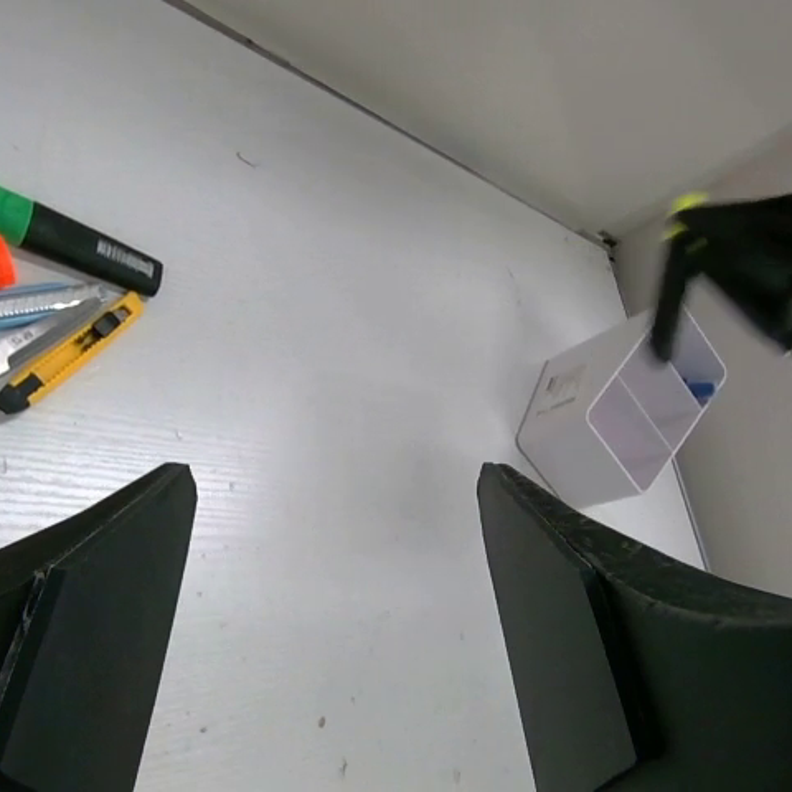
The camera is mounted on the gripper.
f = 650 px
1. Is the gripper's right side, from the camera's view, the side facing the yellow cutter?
no
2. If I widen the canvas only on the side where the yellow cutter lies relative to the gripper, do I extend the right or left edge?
left
